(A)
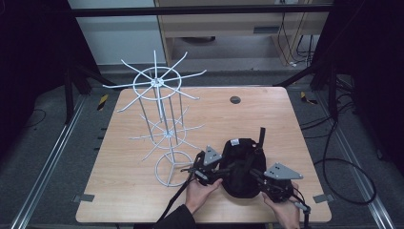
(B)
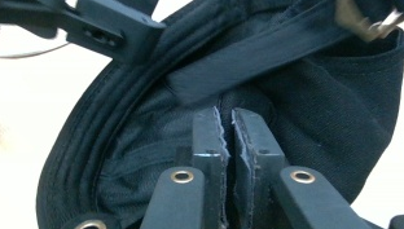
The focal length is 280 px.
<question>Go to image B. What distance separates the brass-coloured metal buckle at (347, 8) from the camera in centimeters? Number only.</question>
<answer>11</answer>
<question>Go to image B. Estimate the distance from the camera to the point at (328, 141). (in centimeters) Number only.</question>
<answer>12</answer>
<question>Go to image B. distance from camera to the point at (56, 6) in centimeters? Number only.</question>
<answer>11</answer>
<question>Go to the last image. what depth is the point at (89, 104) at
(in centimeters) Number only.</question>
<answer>14</answer>
